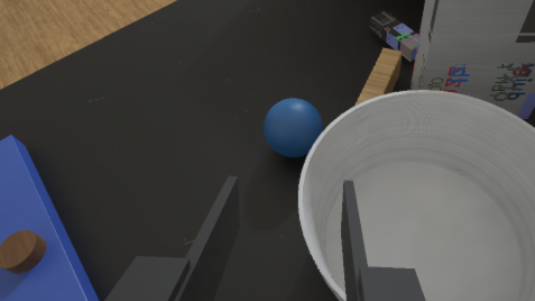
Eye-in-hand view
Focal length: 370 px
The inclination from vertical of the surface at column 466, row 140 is 8°.
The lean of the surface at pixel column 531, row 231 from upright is 9°.
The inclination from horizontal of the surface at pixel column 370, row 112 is 85°.
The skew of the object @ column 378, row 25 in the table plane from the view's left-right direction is 62°.
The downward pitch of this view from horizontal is 54°.
